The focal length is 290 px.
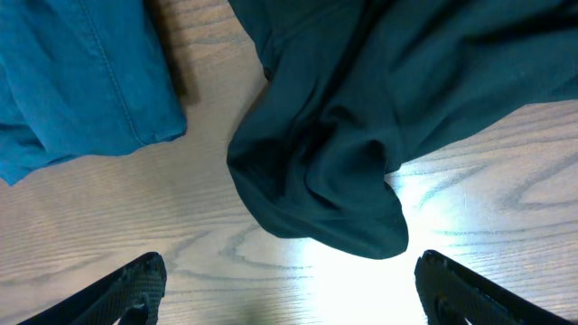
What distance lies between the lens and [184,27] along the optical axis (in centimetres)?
28.4

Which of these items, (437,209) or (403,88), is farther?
(437,209)

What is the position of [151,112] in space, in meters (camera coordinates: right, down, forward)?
(-0.116, -0.042, 0.242)

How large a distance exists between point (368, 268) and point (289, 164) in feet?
0.551

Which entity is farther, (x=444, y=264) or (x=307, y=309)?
(x=307, y=309)

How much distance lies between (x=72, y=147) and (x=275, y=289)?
262 millimetres

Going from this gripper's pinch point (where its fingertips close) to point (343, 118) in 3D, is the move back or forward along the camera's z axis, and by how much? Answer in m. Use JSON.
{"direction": "forward", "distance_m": 0.140}

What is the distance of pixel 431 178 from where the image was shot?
29.2 cm

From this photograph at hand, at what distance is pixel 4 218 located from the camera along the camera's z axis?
38.9 centimetres

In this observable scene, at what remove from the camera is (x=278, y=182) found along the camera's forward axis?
261mm

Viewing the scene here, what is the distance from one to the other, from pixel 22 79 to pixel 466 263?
43.5 cm

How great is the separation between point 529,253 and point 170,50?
42.1 centimetres

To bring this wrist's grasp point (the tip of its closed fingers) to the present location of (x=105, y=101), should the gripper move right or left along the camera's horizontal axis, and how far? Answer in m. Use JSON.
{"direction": "left", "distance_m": 0.146}

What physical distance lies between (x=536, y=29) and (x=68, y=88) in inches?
14.37

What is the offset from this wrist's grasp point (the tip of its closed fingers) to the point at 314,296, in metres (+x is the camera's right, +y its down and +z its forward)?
(0.029, 0.128, 0.259)

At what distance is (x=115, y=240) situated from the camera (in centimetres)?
37.4

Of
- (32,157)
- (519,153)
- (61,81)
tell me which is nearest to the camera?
(61,81)

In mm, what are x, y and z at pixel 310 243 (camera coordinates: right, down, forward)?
(21, 91, 333)

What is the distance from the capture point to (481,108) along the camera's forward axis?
24.9cm

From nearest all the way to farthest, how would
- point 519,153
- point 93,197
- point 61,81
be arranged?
point 61,81 → point 519,153 → point 93,197

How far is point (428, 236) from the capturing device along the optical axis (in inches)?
12.22

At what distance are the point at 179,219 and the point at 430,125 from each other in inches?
11.44

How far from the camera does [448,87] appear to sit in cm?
24.4

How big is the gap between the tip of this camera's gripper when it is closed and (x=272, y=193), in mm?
168

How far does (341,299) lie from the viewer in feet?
1.146

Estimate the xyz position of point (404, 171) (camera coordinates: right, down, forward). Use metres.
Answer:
(0.113, 0.009, 0.294)

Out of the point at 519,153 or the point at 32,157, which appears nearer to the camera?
the point at 519,153
